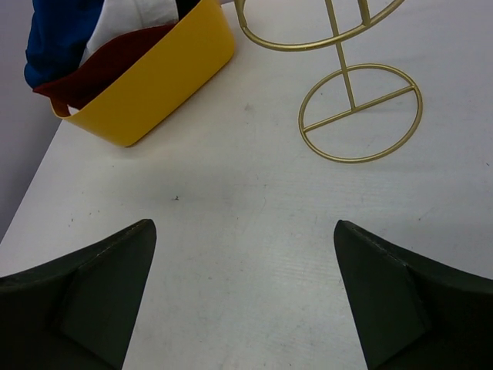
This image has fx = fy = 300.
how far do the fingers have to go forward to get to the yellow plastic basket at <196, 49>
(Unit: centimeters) 36cm
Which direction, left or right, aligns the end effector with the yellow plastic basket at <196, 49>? left
